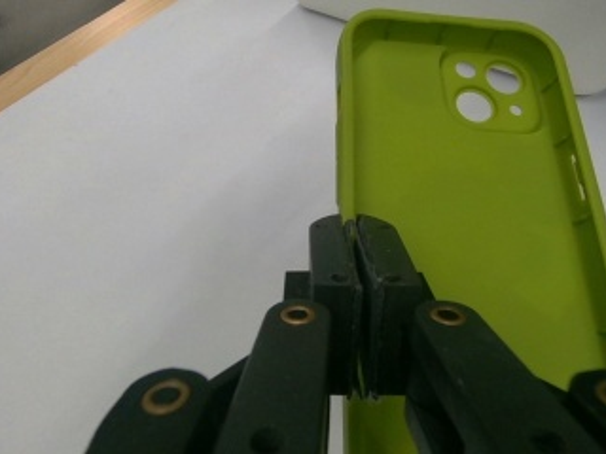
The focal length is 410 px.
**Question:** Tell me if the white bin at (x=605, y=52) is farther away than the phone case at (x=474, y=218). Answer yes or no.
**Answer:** Yes.

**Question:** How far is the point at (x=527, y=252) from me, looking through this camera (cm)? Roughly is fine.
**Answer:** In camera coordinates, the point at (x=527, y=252) has a depth of 10 cm.

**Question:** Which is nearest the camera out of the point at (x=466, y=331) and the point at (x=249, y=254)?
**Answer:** When the point at (x=466, y=331) and the point at (x=249, y=254) are compared by distance to the camera, the closer is the point at (x=466, y=331).

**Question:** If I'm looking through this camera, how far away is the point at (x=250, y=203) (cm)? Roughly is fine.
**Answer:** The point at (x=250, y=203) has a depth from the camera of 26 cm.

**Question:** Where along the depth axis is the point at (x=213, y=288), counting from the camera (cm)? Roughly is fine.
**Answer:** The distance from the camera to the point at (x=213, y=288) is 23 cm.

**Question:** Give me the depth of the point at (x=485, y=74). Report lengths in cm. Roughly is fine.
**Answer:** The point at (x=485, y=74) sits 13 cm from the camera.

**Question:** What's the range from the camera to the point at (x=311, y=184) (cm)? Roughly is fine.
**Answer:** In camera coordinates, the point at (x=311, y=184) has a depth of 26 cm.

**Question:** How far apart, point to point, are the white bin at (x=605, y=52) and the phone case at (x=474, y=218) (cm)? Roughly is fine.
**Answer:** The distance from the white bin at (x=605, y=52) to the phone case at (x=474, y=218) is 22 cm.

